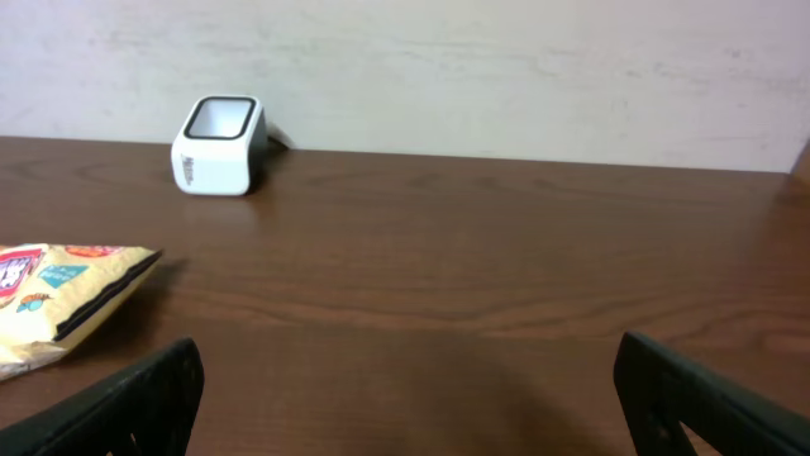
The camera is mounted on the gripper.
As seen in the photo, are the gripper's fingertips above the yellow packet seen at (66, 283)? no
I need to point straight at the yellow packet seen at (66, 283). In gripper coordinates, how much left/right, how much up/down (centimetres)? 22 left, 7 down
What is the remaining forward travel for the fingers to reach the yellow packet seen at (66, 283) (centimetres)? 15
